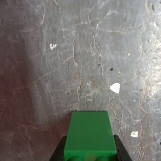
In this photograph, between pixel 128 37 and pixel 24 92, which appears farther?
pixel 24 92

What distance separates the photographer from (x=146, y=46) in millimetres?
88

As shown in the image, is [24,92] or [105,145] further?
[24,92]

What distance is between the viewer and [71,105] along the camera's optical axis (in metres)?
0.111

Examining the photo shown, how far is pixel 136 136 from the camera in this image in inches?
4.51

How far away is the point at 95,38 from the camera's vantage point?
9.0cm

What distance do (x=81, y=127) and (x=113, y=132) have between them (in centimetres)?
4.2

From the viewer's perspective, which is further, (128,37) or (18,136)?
(18,136)

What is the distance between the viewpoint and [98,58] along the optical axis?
9.4cm

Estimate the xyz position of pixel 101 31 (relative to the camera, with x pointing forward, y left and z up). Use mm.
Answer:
(88, -15, 34)

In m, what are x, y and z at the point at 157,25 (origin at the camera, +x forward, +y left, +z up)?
(0.082, -0.055, 0.038)

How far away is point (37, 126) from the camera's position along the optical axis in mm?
122

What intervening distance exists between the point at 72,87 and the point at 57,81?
0.014 meters

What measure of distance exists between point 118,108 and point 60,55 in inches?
2.57

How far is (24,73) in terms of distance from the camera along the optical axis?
105mm

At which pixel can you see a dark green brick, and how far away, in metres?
[89,130], 0.087 metres

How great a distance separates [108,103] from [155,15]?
73 mm

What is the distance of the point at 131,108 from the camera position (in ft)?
0.347
